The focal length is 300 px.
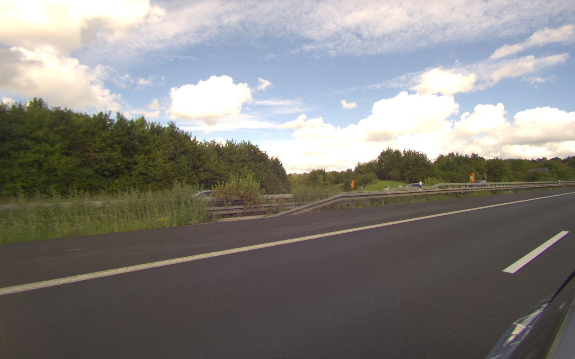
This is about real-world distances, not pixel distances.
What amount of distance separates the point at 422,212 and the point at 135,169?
39.3 metres

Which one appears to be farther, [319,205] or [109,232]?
[319,205]

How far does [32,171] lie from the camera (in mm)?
32435

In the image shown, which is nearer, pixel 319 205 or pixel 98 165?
pixel 319 205

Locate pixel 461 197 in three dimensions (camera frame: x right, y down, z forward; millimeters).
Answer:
(12931, 1501, 21629)

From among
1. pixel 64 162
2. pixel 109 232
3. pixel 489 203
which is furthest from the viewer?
pixel 64 162

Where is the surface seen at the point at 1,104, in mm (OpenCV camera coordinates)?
(-31405, -7691, 33100)

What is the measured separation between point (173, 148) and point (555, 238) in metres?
46.9

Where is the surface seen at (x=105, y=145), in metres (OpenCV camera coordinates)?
(-23.29, -3.90, 38.91)

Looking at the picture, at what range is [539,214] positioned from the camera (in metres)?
12.1

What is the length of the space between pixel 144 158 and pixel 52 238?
126 feet

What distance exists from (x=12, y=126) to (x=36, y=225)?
34191 millimetres

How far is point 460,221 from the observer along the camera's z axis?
9930 mm

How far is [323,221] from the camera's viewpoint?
969 cm

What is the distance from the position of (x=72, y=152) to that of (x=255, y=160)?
33.9 meters

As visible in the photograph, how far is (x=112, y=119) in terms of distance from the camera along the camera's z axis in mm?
41123

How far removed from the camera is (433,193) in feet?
68.4

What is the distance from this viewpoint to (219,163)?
5087 centimetres

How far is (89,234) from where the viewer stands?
728 cm

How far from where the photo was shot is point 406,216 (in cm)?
1122

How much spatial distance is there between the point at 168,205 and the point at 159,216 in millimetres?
1289

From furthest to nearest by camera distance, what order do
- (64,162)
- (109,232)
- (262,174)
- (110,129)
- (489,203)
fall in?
(262,174)
(110,129)
(64,162)
(489,203)
(109,232)

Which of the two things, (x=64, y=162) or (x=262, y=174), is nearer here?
(x=64, y=162)
